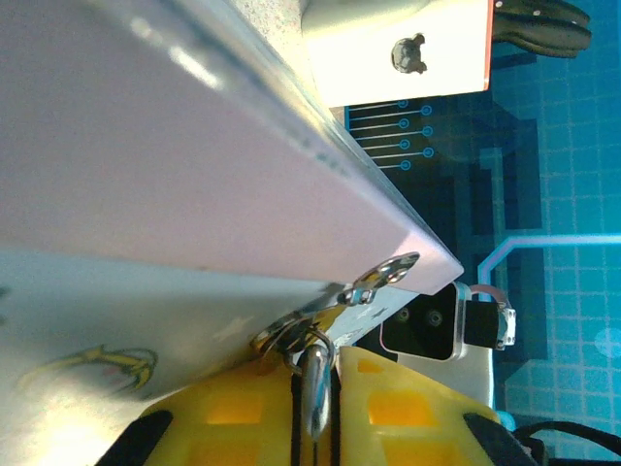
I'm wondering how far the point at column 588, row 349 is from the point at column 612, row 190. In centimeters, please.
The Euclidean distance from the point at column 612, row 190 to the point at column 588, row 349 measures 24.0 cm.

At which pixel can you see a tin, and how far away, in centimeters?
column 194, row 184, 4.0 cm

